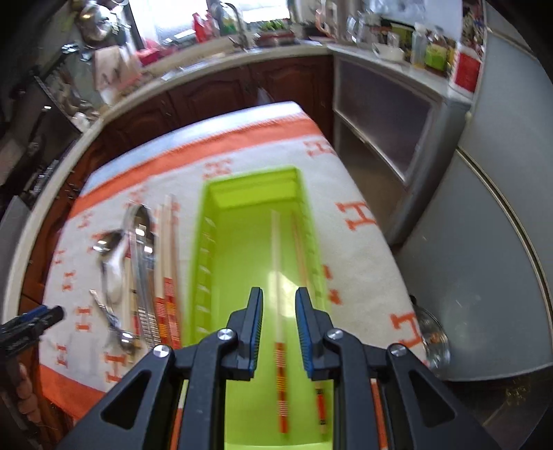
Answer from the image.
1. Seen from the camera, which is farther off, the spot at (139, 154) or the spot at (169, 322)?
spot at (139, 154)
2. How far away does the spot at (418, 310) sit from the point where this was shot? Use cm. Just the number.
52.9
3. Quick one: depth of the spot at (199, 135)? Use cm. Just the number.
41.7
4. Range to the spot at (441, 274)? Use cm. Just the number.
48.3
